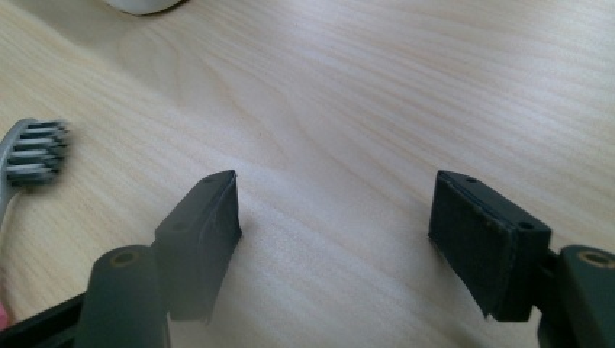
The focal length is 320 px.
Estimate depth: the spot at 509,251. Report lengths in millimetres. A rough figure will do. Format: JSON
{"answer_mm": 63}
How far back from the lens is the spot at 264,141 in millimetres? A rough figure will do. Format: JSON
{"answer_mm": 127}
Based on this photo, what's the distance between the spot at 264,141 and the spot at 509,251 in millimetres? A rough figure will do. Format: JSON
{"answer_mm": 90}
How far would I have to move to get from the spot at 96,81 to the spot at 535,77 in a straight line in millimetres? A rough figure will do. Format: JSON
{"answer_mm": 202}
